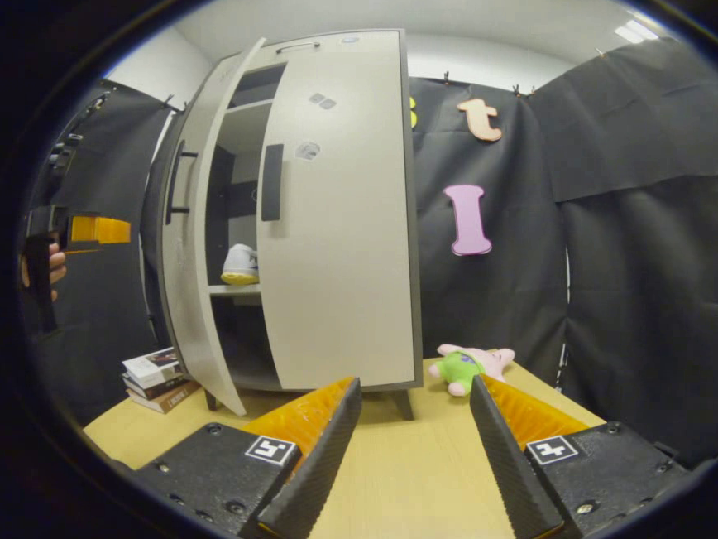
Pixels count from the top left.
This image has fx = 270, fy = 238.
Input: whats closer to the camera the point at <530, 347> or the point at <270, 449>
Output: The point at <270, 449> is nearer the lens.
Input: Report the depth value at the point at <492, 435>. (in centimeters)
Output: Depth: 8.1 centimeters.
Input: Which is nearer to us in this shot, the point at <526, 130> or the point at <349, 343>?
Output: The point at <349, 343>, by the look of it.
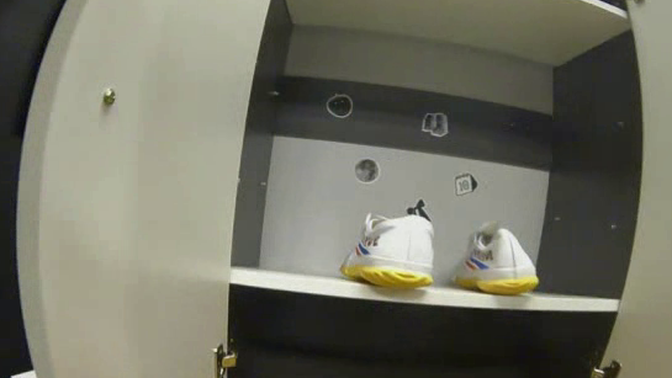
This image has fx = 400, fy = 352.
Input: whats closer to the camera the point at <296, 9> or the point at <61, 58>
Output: The point at <61, 58> is nearer the lens.
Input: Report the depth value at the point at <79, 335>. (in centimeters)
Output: Depth: 14.3 centimeters.
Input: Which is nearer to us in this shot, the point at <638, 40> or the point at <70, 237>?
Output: The point at <70, 237>, by the look of it.
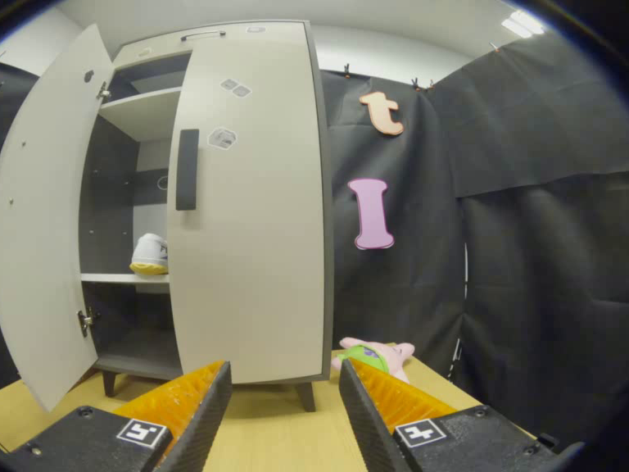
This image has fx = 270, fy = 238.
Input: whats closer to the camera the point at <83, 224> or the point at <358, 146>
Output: The point at <83, 224> is nearer the lens.
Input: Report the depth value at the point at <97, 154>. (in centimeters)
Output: Depth: 43.2 centimeters.
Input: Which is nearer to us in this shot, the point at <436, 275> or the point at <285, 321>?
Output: The point at <285, 321>, by the look of it.
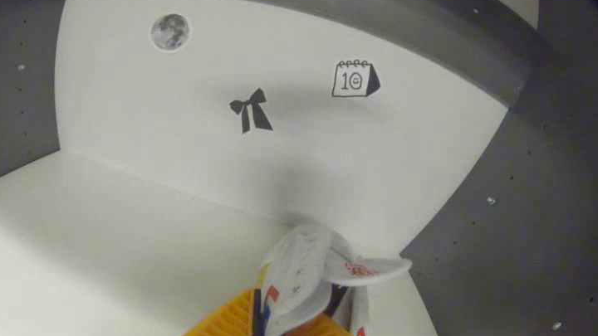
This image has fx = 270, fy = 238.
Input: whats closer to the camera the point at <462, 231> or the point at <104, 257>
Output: The point at <104, 257> is nearer the lens.
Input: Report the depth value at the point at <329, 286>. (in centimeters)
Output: Depth: 12.1 centimeters.
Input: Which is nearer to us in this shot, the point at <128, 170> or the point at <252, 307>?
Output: The point at <252, 307>, by the look of it.
